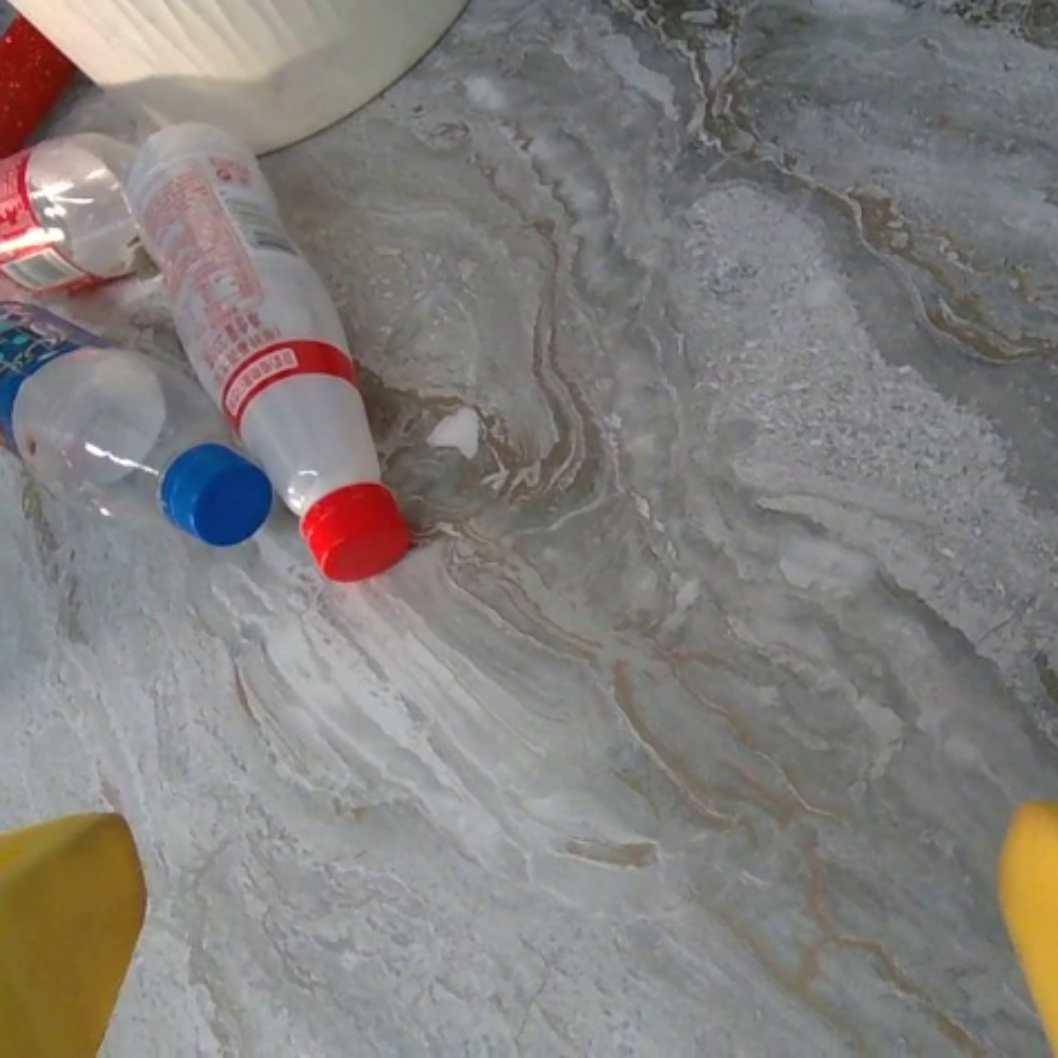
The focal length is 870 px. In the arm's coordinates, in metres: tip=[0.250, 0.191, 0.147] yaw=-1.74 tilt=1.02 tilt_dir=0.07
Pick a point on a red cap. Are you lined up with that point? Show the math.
Red cap: pixel (353, 527)
Spot straight below the gripper: (780, 948)
Gap right in the picture ≈ -0.106 m
Gap up in the picture ≈ 0.117 m
Picture right, in the arm's axes = (cos(yaw), sin(yaw)) = (cos(-1.74), sin(-1.74)) = (-0.168, -0.986)
Picture up, in the arm's axes = (-sin(yaw), cos(yaw)) = (0.986, -0.168)
Move = gap right * picture right + gap up * picture up = -0.106 * (-0.168, -0.986) + 0.117 * (0.986, -0.168) = (0.133, 0.085) m
New position = tip + move = (0.250, 0.191) + (0.133, 0.085) = (0.383, 0.276) m
Length of the move = sqrt(0.133^2 + 0.085^2) = 0.158 m
Lined up (within 0.02 m)? 0.158 >= 0.02, so no
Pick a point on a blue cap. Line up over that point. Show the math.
Blue cap: pixel (215, 494)
Spot straight below the gripper: (780, 948)
Gap right in the picture ≈ -0.150 m
Gap up in the picture ≈ 0.132 m
Picture right, in the arm's axes = (cos(yaw), sin(yaw)) = (cos(-1.74), sin(-1.74)) = (-0.168, -0.986)
Picture up, in the arm's axes = (-sin(yaw), cos(yaw)) = (0.986, -0.168)
Move = gap right * picture right + gap up * picture up = -0.150 * (-0.168, -0.986) + 0.132 * (0.986, -0.168) = (0.155, 0.126) m
New position = tip + move = (0.250, 0.191) + (0.155, 0.126) = (0.405, 0.317) m
Length of the move = sqrt(0.155^2 + 0.126^2) = 0.200 m
Already lined up (within 0.02 m)? 0.200 >= 0.02, so no
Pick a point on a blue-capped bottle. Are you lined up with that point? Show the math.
Blue-capped bottle: pixel (110, 427)
Spot straight below the gripper: (780, 948)
Gap right in the picture ≈ -0.199 m
Gap up in the picture ≈ 0.167 m
Picture right, in the arm's axes = (cos(yaw), sin(yaw)) = (cos(-1.74), sin(-1.74)) = (-0.168, -0.986)
Picture up, in the arm's axes = (-sin(yaw), cos(yaw)) = (0.986, -0.168)
Move = gap right * picture right + gap up * picture up = -0.199 * (-0.168, -0.986) + 0.167 * (0.986, -0.168) = (0.198, 0.168) m
New position = tip + move = (0.250, 0.191) + (0.198, 0.168) = (0.448, 0.359) m
Length of the move = sqrt(0.198^2 + 0.168^2) = 0.260 m
Lined up (within 0.02 m)? 0.260 >= 0.02, so no
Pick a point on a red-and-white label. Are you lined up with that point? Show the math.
Red-and-white label: pixel (7, 242)
Spot straight below the gripper: (780, 948)
Gap right in the picture ≈ -0.294 m
Gap up in the picture ≈ 0.294 m
Picture right, in the arm's axes = (cos(yaw), sin(yaw)) = (cos(-1.74), sin(-1.74)) = (-0.168, -0.986)
Picture up, in the arm's axes = (-sin(yaw), cos(yaw)) = (0.986, -0.168)
Move = gap right * picture right + gap up * picture up = -0.294 * (-0.168, -0.986) + 0.294 * (0.986, -0.168) = (0.339, 0.240) m
New position = tip + move = (0.250, 0.191) + (0.339, 0.240) = (0.589, 0.431) m
Length of the move = sqrt(0.339^2 + 0.240^2) = 0.415 m
Lined up (within 0.02 m)? 0.415 >= 0.02, so no
